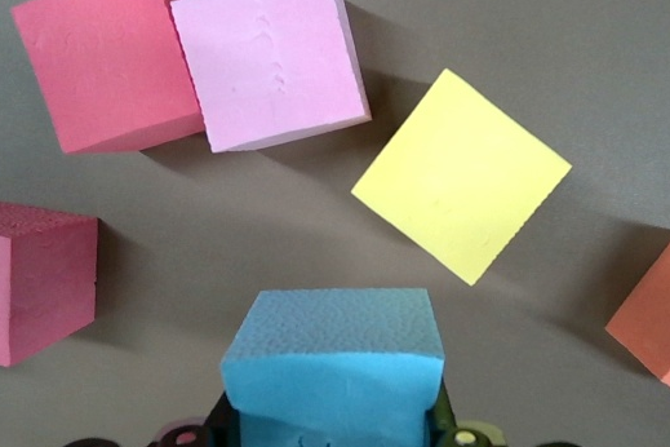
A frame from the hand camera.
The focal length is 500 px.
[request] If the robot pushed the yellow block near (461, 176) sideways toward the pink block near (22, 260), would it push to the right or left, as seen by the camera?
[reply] Left
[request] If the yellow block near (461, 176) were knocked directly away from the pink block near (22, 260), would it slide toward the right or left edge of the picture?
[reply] Right
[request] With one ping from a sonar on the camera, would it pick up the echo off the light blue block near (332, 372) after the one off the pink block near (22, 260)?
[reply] No
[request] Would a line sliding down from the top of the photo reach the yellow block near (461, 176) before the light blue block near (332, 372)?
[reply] Yes
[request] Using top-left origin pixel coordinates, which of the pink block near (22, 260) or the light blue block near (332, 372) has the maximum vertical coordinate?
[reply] The light blue block
